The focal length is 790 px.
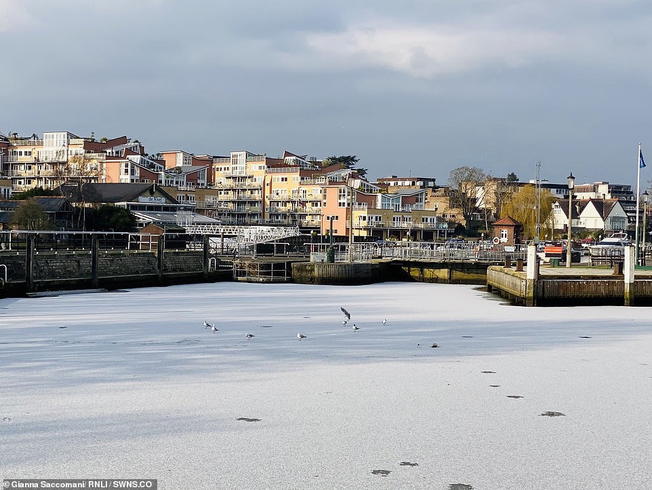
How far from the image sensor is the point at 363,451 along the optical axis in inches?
384

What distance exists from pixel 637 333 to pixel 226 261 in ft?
105

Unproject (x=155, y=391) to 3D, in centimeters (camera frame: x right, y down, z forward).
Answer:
(-277, 239, 1291)

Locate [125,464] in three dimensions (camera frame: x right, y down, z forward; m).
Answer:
(-2.27, 2.48, 8.98)

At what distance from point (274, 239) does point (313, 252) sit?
13813 mm

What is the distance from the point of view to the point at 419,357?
16812 mm

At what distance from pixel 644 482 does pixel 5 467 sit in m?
7.05

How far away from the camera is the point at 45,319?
23234mm

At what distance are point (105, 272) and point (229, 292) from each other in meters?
8.13

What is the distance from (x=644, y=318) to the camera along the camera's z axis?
1013 inches

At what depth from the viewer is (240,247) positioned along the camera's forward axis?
59.9 m

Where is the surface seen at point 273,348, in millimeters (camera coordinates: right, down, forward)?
(-1177, 2316, 17781)

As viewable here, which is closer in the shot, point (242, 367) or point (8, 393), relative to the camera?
point (8, 393)

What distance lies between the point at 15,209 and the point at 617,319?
6154 centimetres

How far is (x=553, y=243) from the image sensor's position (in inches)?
2015

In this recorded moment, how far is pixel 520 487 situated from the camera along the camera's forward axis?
336 inches

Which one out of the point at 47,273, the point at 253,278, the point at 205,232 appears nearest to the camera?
the point at 47,273

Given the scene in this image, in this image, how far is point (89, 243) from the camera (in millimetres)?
48312

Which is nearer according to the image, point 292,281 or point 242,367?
point 242,367

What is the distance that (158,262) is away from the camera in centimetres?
4159

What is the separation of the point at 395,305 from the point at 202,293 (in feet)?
32.8

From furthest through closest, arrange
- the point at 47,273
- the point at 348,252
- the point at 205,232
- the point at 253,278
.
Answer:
the point at 205,232 > the point at 348,252 > the point at 253,278 > the point at 47,273

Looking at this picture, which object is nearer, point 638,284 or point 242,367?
point 242,367
